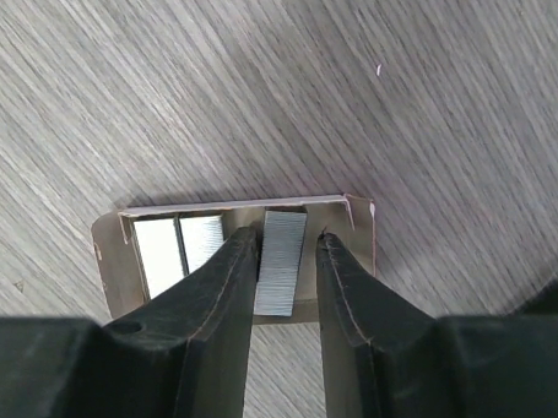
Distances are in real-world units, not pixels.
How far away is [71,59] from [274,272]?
8.6 centimetres

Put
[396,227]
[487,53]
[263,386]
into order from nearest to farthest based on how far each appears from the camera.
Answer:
[487,53]
[396,227]
[263,386]

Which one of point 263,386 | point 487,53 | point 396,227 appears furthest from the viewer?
point 263,386

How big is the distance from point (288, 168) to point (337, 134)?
1.8cm

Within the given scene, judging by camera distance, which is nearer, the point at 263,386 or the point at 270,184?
the point at 270,184

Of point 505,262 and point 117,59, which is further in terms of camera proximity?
point 505,262

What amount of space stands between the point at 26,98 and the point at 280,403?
133 mm

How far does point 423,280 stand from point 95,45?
4.80 inches

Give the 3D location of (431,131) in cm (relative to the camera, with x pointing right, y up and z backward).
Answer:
(4.4, 2.2, -13.7)

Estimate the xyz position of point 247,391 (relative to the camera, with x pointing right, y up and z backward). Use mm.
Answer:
(-11, -66, -177)

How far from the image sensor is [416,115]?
5.33 inches

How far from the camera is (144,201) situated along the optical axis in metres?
0.148

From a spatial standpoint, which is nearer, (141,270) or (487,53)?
(487,53)

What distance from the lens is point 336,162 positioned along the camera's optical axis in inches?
5.58

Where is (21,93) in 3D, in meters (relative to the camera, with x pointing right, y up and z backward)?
(-0.073, 0.033, -0.136)

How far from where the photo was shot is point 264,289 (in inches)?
6.16

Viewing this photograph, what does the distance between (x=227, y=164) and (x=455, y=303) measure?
8.9cm

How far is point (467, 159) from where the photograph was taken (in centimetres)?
14.0

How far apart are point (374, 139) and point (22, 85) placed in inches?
3.99

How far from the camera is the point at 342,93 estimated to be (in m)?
0.133

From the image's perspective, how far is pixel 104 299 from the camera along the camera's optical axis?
0.535 ft

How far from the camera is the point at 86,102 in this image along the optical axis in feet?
0.447

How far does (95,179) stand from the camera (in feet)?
0.478
